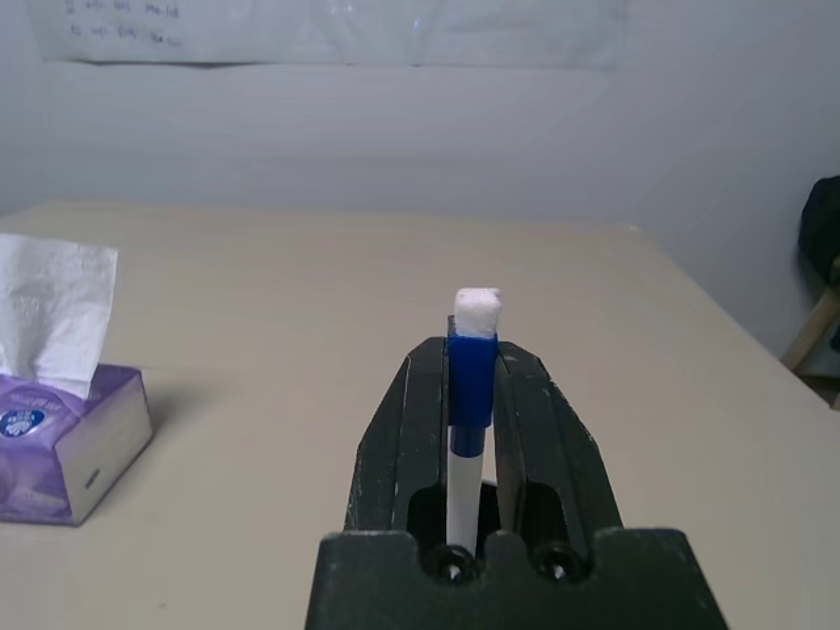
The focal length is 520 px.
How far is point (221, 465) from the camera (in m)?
0.371
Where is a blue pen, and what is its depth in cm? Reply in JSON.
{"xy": [474, 341], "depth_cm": 12.0}
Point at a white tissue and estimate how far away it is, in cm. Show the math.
Position in the image: (57, 282)
Edges: (41, 382), (59, 241)
Apparent size = √((59 − 41)² + (382 − 241)²) = 142 px
True size ≈ 9.1 cm
Depth = focal length × true size / apparent size = 520 × 9.1 / 142 = 33.3 cm
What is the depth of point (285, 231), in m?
0.909
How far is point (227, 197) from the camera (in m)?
1.348
